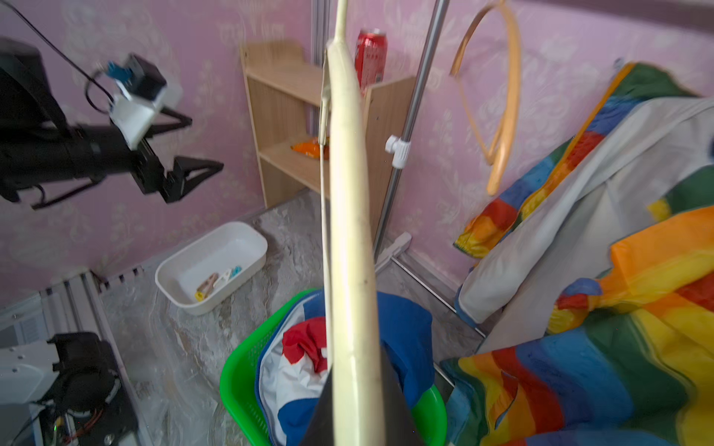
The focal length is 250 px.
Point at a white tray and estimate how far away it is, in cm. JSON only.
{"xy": [234, 245], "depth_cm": 75.5}
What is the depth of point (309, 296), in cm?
55.6
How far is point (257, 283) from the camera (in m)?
0.686
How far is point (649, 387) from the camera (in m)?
0.240
